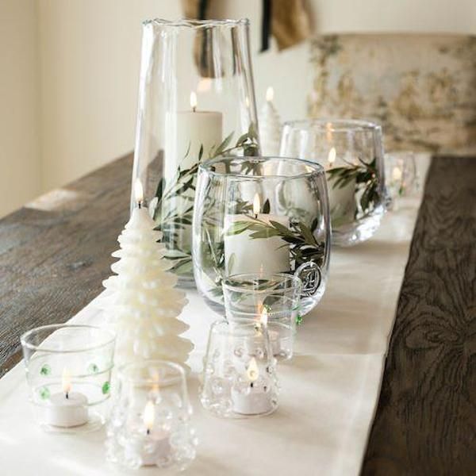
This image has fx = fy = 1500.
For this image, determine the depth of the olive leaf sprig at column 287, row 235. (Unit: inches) Approximately 58.1 inches.
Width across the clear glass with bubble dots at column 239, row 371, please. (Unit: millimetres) It's about 64 millimetres across.
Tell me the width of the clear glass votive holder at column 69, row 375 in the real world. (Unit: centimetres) Somewhere near 7.2 centimetres.
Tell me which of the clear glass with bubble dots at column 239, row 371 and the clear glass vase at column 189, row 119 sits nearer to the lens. The clear glass with bubble dots, it seems.
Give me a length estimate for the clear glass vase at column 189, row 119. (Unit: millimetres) I'd say 281 millimetres.
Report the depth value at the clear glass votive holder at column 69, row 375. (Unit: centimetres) Looks like 127.5 centimetres.
